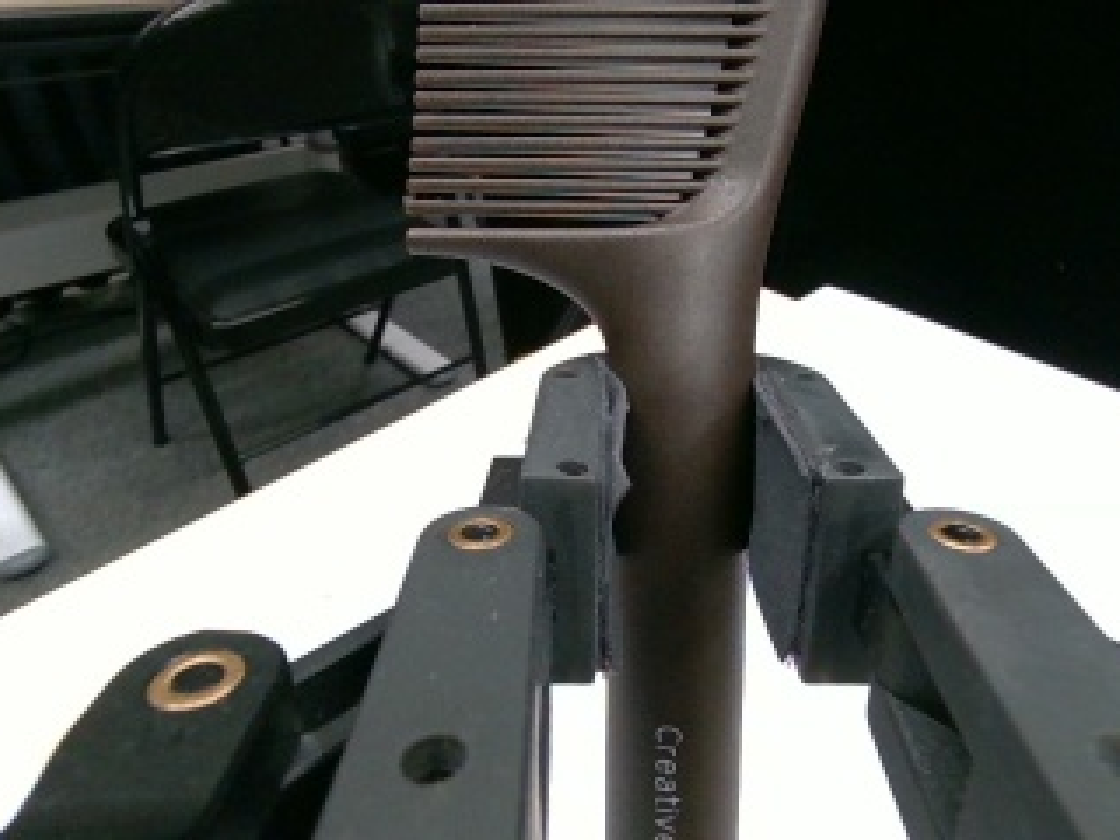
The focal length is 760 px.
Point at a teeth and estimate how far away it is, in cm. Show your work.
Pixel: (579, 92)
Edges: (418, 112), (736, 112)
Size in pixels = 736 − 418 = 318 px
Actual size ≈ 4.0 cm
Distance = focal length × actual size ÷ size in pixels = 760 × 4.0 ÷ 318 = 9.6 cm
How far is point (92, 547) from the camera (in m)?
1.192
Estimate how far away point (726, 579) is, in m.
0.103
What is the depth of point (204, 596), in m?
0.317
